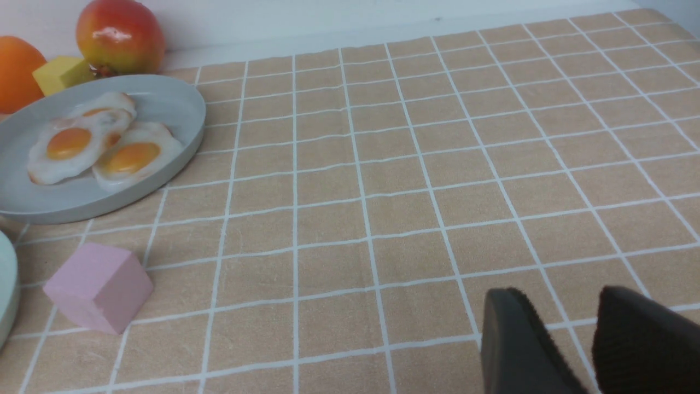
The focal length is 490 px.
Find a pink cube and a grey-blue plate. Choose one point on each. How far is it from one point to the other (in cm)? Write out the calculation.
Pink cube: pixel (98, 289), depth ~ 26.2 cm
Grey-blue plate: pixel (69, 201), depth ~ 36.7 cm
Gap across the image ~ 9.0 cm
Depth gap = 36.7 - 26.2 = 10.5 cm
Straight-line distance = sqrt(gap across the image**2 + depth gap**2) = sqrt(9.0**2 + 10.5**2) = 13.8 cm
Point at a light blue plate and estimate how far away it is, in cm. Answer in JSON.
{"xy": [8, 258], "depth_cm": 31.0}
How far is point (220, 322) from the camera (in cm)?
28.0
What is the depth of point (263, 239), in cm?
32.4
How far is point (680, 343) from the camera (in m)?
0.087
